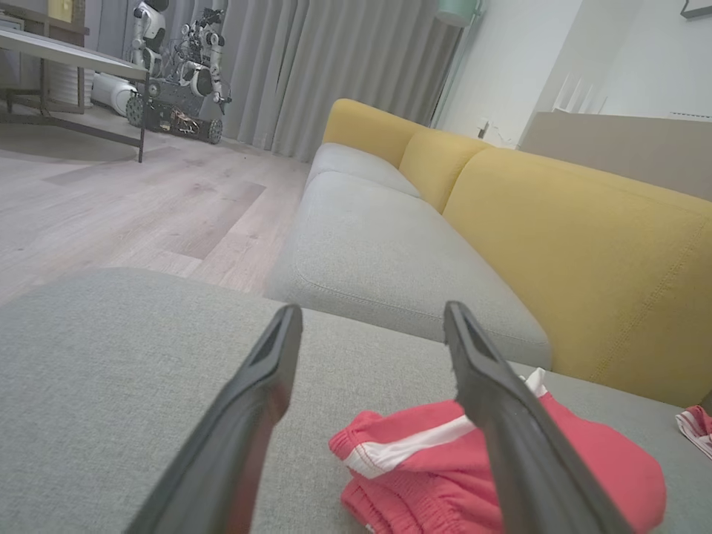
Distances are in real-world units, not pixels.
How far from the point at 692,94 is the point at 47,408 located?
1840 millimetres

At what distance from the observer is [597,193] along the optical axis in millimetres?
795

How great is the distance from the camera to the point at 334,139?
2790mm

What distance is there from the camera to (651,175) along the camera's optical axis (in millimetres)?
997

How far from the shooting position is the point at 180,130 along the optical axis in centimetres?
286.7

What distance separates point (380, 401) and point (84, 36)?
10.522ft

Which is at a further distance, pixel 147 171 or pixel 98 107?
pixel 98 107

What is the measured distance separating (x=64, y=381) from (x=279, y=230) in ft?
4.887

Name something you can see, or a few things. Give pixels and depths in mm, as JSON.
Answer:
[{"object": "yellow backrest", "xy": [600, 252], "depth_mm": 705}, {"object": "garment", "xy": [414, 460], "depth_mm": 202}]

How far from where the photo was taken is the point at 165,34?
303.1cm

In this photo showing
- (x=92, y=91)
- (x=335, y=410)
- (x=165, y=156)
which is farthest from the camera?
(x=92, y=91)

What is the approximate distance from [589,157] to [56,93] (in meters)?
3.123

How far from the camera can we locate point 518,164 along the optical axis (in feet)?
3.855

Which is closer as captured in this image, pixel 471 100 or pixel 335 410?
pixel 335 410

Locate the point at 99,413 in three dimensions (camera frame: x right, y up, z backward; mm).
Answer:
(-171, -98, -239)

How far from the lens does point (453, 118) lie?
2863 millimetres

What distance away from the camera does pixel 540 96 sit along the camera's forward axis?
170.3cm

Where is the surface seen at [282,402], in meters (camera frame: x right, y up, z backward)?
(-0.017, -0.031, -0.082)
